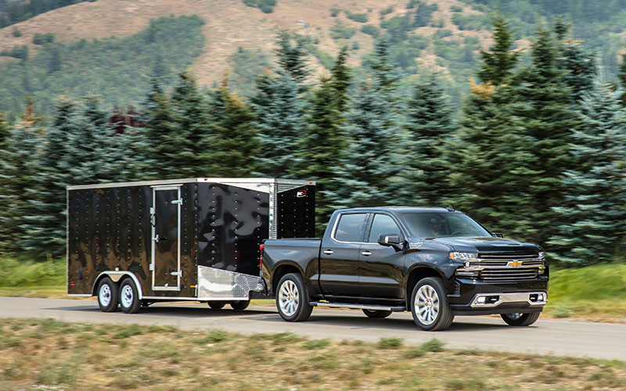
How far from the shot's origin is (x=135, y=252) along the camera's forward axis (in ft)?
65.4

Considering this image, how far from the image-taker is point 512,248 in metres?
14.4

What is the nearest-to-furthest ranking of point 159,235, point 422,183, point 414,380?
1. point 414,380
2. point 159,235
3. point 422,183

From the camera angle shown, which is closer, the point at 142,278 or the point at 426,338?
the point at 426,338

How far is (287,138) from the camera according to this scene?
97.3 ft

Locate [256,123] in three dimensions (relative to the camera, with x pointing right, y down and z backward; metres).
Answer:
(-1.90, -2.42, -30.38)

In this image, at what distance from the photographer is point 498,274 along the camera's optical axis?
14203 mm

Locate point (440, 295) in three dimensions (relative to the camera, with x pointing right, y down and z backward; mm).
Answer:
(1990, 1564, -14125)

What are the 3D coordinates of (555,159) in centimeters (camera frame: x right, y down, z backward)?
(618, -91, -2319)

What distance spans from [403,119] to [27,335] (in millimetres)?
14681

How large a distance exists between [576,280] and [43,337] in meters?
12.5

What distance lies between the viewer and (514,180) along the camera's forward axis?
2395 cm

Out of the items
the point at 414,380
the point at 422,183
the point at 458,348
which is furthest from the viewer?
the point at 422,183

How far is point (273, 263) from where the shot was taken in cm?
1753

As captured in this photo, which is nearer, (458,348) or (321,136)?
(458,348)

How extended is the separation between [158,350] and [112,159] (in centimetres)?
2307

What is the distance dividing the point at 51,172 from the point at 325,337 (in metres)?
23.8

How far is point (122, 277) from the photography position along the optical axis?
800 inches

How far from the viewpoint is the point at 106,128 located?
35250 mm

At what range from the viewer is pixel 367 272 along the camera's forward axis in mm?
15625

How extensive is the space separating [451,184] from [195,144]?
10616mm

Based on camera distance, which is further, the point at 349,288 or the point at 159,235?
the point at 159,235

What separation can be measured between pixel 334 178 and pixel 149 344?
14314 mm
